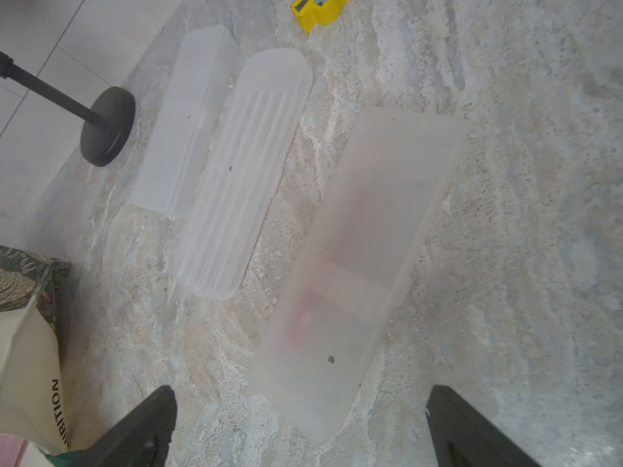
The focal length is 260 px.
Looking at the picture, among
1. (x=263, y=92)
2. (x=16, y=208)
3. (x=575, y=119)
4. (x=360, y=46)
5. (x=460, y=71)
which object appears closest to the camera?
(x=575, y=119)

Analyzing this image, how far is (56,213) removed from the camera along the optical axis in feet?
1.384

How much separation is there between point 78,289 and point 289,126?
34.7cm

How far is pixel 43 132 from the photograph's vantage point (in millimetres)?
426

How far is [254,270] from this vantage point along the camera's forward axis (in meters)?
0.224

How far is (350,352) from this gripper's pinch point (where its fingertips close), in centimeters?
8.8

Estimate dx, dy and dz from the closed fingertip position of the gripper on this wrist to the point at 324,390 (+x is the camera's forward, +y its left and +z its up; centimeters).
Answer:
(8.2, -1.1, -4.6)

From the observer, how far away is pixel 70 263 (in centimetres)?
36.4

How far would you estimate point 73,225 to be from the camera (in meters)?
0.385

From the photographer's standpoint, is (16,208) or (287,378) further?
(16,208)

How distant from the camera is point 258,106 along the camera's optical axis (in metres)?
0.262

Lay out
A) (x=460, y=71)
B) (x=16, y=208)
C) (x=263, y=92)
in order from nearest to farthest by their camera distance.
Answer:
(x=460, y=71)
(x=263, y=92)
(x=16, y=208)

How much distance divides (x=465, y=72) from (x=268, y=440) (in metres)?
0.276

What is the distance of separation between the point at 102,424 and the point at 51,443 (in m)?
0.041

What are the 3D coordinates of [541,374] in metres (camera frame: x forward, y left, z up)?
(0.133, -0.116, -0.066)

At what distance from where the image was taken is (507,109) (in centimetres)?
16.8

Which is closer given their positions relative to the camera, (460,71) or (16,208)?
(460,71)

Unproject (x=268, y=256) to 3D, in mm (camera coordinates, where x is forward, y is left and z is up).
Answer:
(221, 37, -19)

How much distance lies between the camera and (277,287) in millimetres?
210

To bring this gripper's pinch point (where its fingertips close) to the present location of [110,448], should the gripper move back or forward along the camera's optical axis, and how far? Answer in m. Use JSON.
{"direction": "back", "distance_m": 0.032}

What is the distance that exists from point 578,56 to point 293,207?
193 millimetres

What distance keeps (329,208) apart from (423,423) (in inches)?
5.59

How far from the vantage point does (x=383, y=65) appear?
0.700 ft

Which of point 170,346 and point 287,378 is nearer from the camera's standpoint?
point 287,378

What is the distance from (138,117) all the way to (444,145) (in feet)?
1.310

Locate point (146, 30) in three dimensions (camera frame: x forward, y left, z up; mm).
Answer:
(425, 266, 306)

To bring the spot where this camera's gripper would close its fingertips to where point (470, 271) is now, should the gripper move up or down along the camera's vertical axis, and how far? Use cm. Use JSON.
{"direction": "up", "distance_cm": 3.3}
